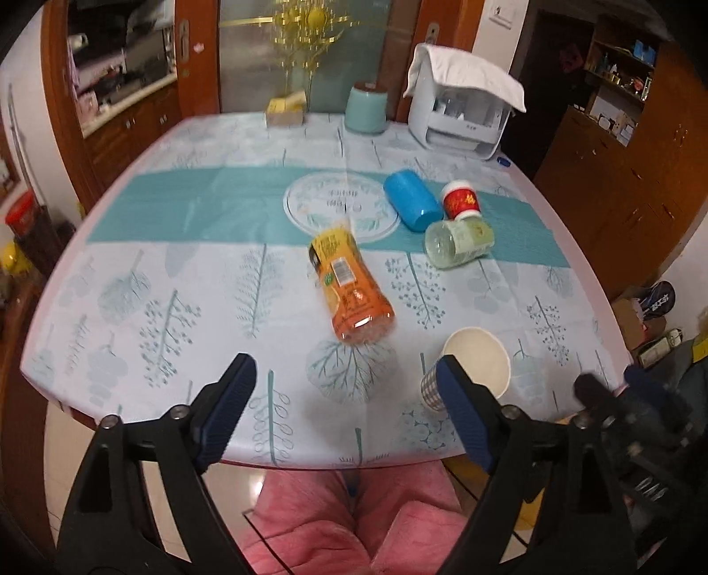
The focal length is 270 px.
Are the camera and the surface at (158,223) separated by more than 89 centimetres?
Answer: no
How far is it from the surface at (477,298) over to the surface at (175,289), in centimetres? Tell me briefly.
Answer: The surface at (477,298) and the surface at (175,289) are 43.7 centimetres apart.
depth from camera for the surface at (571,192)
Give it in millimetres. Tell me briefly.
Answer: The z-distance from the camera to the surface at (571,192) is 1753 millimetres.
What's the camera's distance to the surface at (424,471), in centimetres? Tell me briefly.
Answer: Relative to the camera, the surface at (424,471) sits at a depth of 36.2 centimetres.
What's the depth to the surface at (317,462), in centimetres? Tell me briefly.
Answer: Seen from the camera, the surface at (317,462) lies at a depth of 22.6 centimetres.
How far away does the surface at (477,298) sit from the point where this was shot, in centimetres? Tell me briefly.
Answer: The estimated depth of the surface at (477,298) from the camera is 38.0 centimetres.
